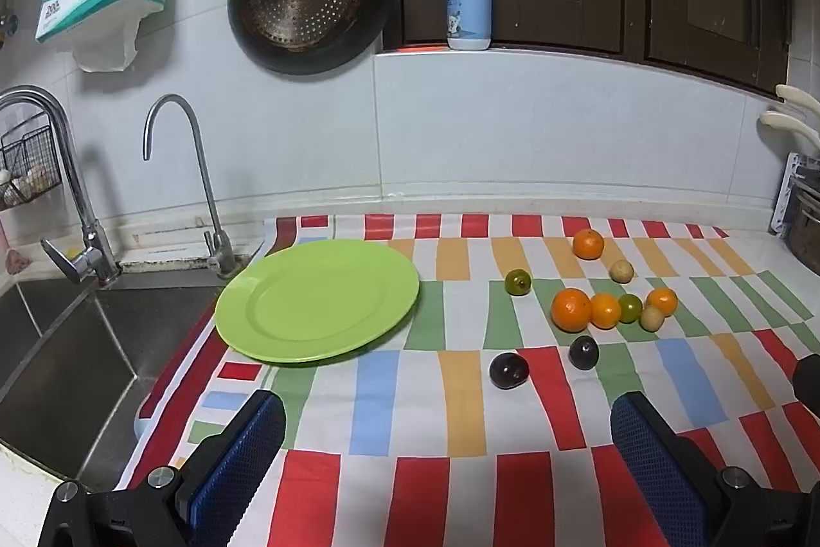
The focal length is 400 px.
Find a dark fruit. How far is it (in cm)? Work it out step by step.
Pixel: (508, 371)
Edges: (491, 379), (526, 361)
Span in pixels = sqrt((526 - 491)^2 + (379 - 361)^2) = 39 px
Physical span ≈ 3.1 cm
Depth = focal length * physical span / span in pixels = 400 * 3.1 / 39 = 31.8 cm
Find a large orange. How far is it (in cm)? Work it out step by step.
Pixel: (572, 307)
Edges: (570, 288), (570, 331)
Span in pixels = 331 - 288 = 43 px
Physical span ≈ 4.1 cm
Depth = focal length * physical span / span in pixels = 400 * 4.1 / 43 = 38.1 cm
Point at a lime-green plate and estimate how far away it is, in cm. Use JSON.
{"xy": [311, 301], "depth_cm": 40.3}
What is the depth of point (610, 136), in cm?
51.5
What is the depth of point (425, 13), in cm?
47.3
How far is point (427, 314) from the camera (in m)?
0.391
